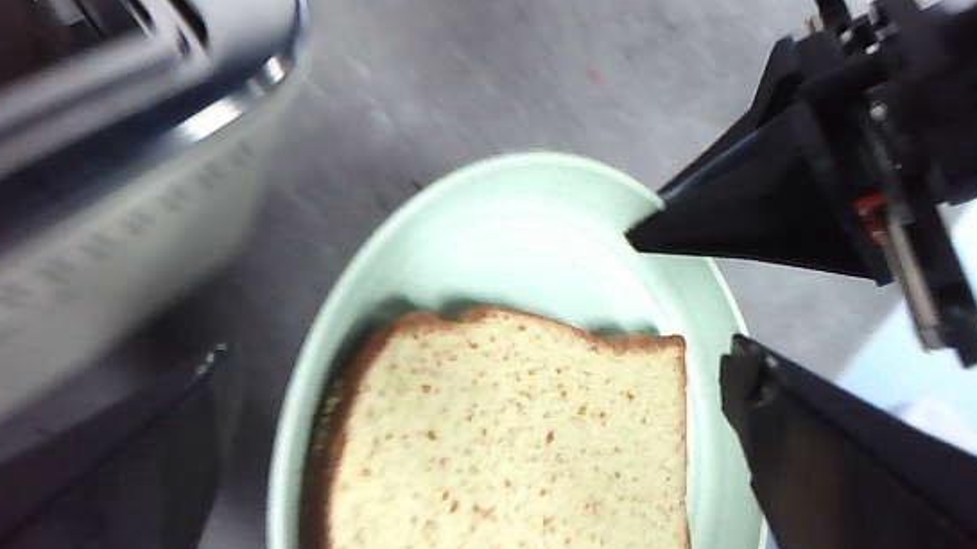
Q: The bread at (517, 488): nearer than 31 cm to the end effector's fingertips? (Y/N)
A: Y
